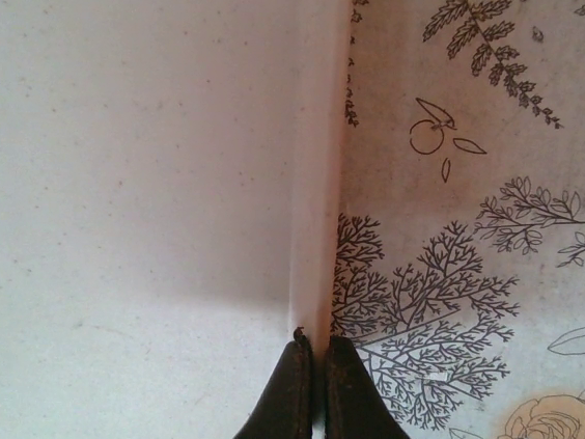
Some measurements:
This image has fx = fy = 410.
> Depth to the spot at [136, 261], please. (in cm)
The spot at [136, 261] appears at a camera distance of 9.4 centimetres.
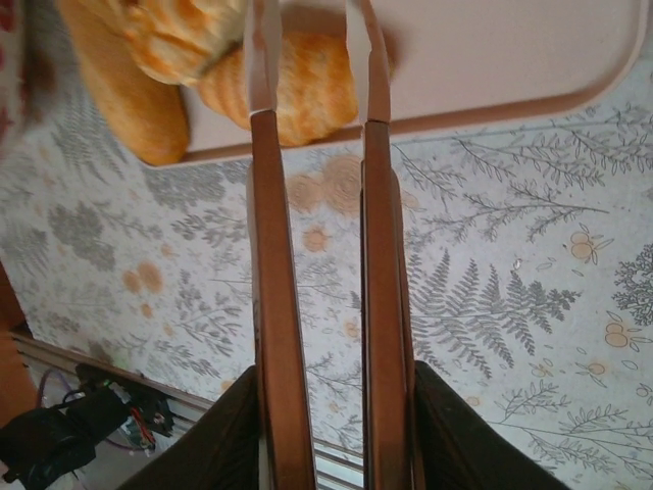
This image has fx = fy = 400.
> Depth to the spot at [598, 369], please. (in cm)
The spot at [598, 369] appears at a camera distance of 24.6 centimetres.
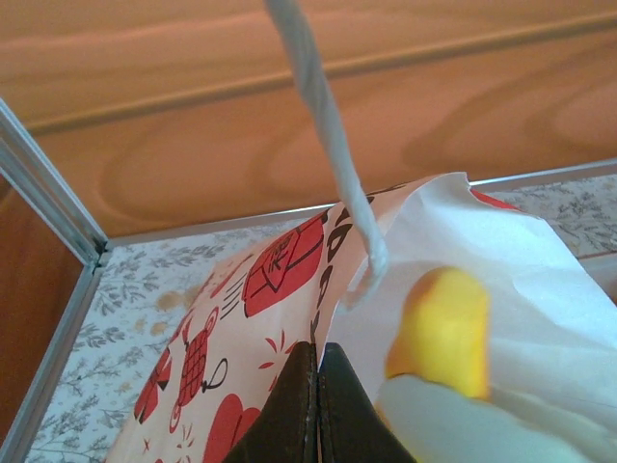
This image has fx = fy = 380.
> Depth to the spot at [32, 388], please. (in cm)
The spot at [32, 388] appears at a camera distance of 44.7 centimetres.
